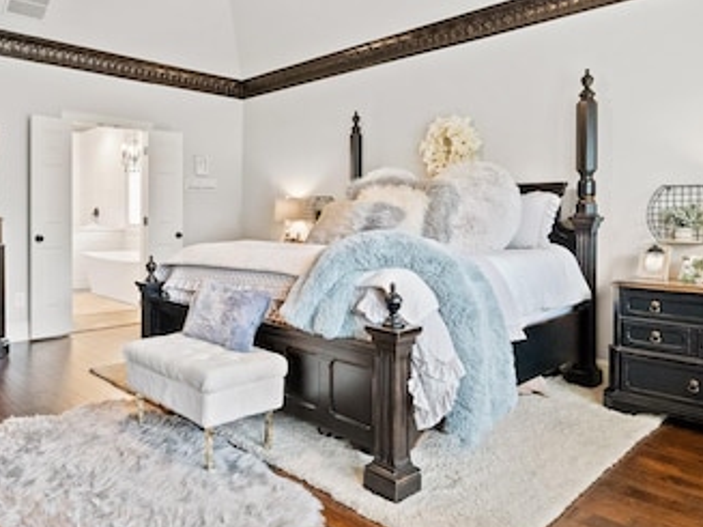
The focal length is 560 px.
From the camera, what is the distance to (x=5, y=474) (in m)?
2.33

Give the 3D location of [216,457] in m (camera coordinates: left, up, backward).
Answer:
(0.64, -0.88, -2.59)

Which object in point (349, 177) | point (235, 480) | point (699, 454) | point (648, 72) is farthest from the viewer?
point (349, 177)

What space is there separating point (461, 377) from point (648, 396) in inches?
59.2

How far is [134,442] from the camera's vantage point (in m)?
2.70

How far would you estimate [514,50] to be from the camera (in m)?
4.48

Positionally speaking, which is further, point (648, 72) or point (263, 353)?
point (648, 72)

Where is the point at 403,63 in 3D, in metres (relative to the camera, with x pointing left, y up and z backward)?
(-0.44, 1.85, -5.16)

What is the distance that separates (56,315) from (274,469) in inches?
135

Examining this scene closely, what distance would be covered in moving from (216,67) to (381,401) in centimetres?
505

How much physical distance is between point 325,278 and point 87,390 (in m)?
2.04

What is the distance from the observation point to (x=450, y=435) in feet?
8.78

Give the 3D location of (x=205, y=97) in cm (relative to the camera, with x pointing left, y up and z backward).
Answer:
(172, 194, -625)

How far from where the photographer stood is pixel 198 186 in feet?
20.7

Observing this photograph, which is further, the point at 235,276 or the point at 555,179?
the point at 555,179

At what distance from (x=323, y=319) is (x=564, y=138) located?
8.82 ft

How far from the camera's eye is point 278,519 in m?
2.13

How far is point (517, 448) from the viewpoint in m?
2.93

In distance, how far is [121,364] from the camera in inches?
162

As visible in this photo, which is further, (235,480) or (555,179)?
(555,179)

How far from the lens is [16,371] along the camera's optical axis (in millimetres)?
3903

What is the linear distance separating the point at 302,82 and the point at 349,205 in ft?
9.33

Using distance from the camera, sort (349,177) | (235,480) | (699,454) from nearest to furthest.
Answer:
(235,480)
(699,454)
(349,177)
